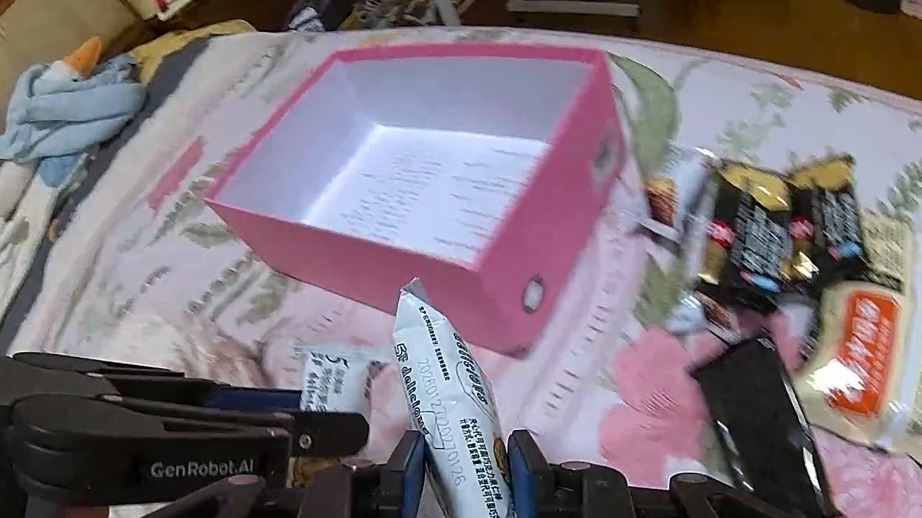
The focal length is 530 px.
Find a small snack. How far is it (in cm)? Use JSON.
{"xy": [449, 395], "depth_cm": 15.3}
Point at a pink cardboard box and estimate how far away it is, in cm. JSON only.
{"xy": [461, 167], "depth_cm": 47.4}
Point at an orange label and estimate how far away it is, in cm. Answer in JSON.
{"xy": [863, 353], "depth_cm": 23.9}
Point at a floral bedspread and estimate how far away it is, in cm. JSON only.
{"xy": [161, 286], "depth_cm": 54.7}
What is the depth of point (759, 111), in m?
0.387
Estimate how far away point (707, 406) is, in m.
0.291
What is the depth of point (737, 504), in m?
0.077
